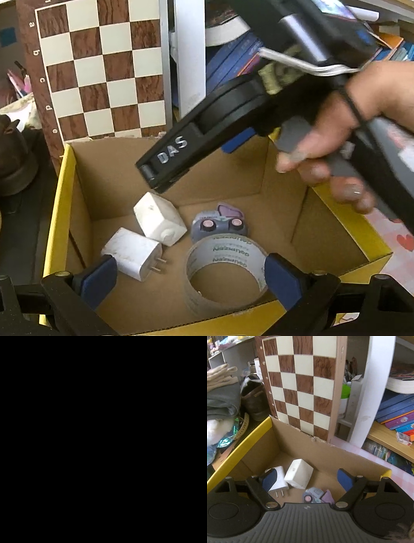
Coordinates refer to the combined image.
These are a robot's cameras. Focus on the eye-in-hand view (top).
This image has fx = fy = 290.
How far does the small purple toy @ (219, 225) lie from the point of view of this shot?
29.2 centimeters
Find the depth of the white plug adapter @ (131, 258).
27.0 centimeters
Looking at this photo, what's the depth of point (305, 202)?
28.0 centimeters
Say how far point (298, 193) is from point (231, 231).
8.2 centimeters
